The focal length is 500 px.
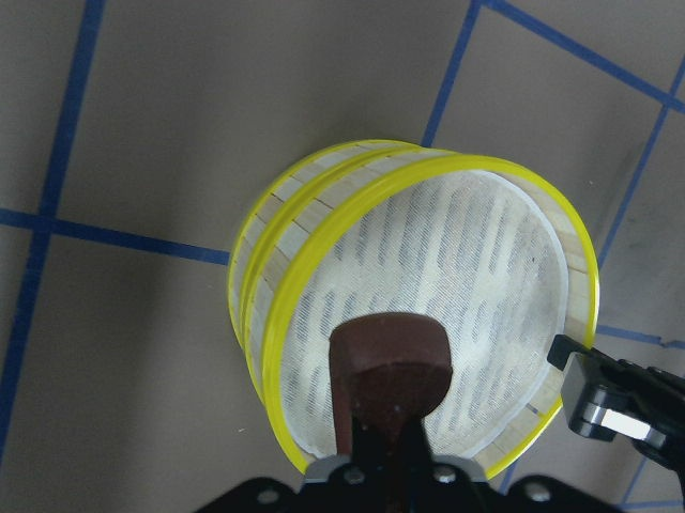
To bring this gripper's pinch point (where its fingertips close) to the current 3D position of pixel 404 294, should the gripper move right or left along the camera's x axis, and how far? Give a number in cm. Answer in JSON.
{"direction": "right", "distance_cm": 2.4}

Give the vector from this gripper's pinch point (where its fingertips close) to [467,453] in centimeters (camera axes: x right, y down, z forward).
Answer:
(7.4, 8.2, 19.3)

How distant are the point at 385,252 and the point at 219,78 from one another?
0.498 feet

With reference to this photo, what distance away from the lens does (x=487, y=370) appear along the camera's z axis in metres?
0.355

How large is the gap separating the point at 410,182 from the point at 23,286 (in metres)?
0.243

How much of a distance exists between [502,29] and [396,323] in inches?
12.59

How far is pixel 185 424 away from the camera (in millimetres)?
375

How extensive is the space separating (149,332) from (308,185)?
0.155 metres

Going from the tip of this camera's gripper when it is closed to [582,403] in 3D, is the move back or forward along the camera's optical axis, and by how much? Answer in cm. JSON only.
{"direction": "forward", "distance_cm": 10.2}

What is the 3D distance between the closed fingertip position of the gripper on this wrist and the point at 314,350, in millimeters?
138

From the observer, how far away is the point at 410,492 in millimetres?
114

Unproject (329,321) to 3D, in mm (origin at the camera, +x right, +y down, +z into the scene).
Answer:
(-10, 37, 293)

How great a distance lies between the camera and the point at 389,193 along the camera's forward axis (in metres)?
0.251

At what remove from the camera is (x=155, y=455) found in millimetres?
373

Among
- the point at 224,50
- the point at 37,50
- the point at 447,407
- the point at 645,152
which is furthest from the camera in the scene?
the point at 645,152

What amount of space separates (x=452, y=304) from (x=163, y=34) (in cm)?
24.3

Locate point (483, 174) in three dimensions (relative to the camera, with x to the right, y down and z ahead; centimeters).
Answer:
(8.4, -5.1, 30.2)

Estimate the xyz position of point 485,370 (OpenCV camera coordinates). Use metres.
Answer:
(0.100, 0.080, 0.354)

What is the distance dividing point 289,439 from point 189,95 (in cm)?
21.4

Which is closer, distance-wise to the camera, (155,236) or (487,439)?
(155,236)

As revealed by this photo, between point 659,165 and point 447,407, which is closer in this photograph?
point 447,407

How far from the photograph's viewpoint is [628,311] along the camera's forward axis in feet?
1.799

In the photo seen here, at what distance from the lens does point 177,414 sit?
1.214 feet

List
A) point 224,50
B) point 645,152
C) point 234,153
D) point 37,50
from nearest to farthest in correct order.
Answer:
point 37,50 → point 224,50 → point 234,153 → point 645,152

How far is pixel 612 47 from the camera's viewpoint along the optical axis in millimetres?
427

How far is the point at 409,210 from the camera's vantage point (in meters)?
0.293

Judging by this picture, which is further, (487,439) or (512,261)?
(487,439)
